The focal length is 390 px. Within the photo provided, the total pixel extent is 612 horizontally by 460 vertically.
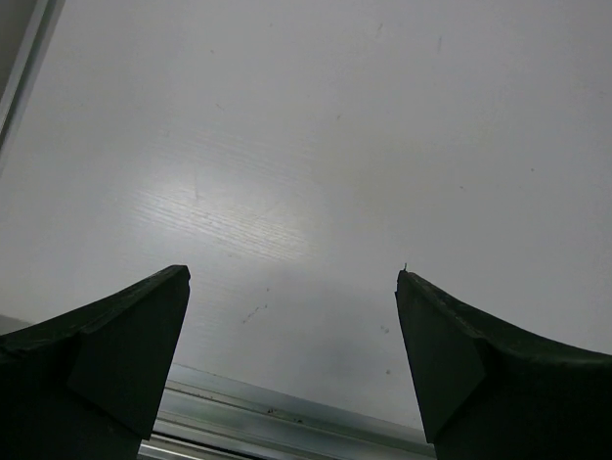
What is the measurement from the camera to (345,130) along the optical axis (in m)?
0.379

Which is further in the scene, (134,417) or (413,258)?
(413,258)

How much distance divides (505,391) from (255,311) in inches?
12.05

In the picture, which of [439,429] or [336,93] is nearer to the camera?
[439,429]

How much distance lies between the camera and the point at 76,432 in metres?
0.079

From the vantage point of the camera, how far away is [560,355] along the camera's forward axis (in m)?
0.066

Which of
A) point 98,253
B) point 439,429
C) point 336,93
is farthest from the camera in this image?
point 336,93

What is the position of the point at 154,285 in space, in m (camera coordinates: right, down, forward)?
(-0.047, 0.017, 0.120)

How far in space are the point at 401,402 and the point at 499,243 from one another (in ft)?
0.600

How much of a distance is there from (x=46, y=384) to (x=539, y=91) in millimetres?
472

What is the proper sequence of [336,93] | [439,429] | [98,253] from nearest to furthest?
[439,429] → [98,253] → [336,93]

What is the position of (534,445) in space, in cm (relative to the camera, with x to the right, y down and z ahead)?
(3.8, 3.6, 6.3)

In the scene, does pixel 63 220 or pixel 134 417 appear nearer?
pixel 134 417

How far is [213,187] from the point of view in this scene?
36.5 centimetres

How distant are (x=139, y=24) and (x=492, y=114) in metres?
0.364

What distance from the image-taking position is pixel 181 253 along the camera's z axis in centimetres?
35.8

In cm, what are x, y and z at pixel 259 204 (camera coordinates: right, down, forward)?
(-4.4, -2.5, 36.7)

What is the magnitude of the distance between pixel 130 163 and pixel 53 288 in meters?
0.134

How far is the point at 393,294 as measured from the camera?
368 millimetres

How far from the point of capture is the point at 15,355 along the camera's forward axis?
6.3 centimetres

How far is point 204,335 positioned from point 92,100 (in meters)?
0.247

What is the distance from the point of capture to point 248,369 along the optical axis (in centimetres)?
35.3

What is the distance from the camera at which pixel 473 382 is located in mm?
80
